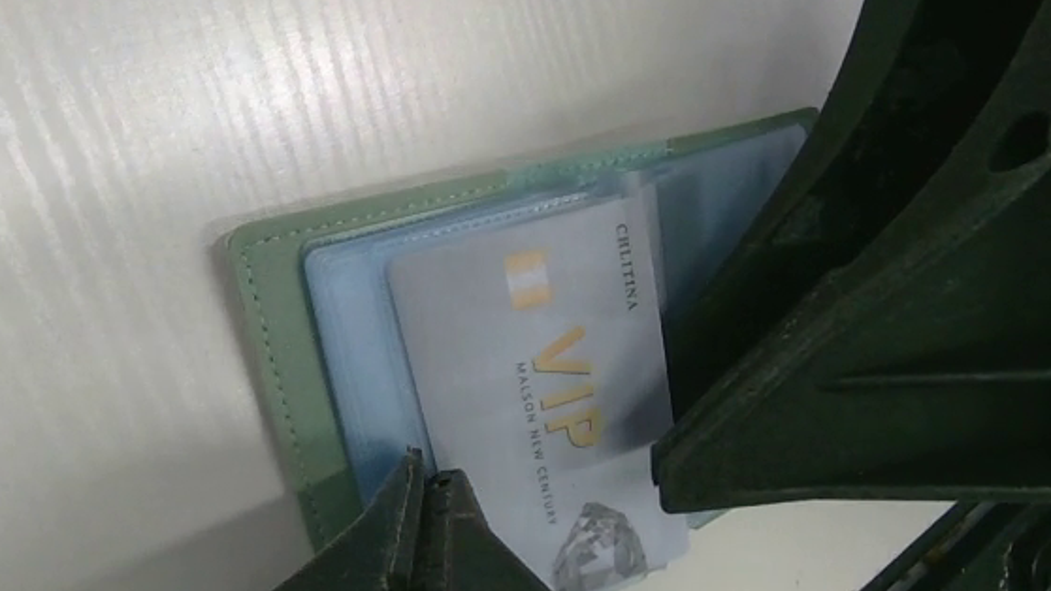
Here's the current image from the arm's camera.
### Where would you grab the card holder @ (266, 249), its left or right side, to pull it out toward the nearest side edge of the image?
left

### On a centred gripper, which side is a bumper pad against the card holder @ (266, 249) least needed, right or left?
right

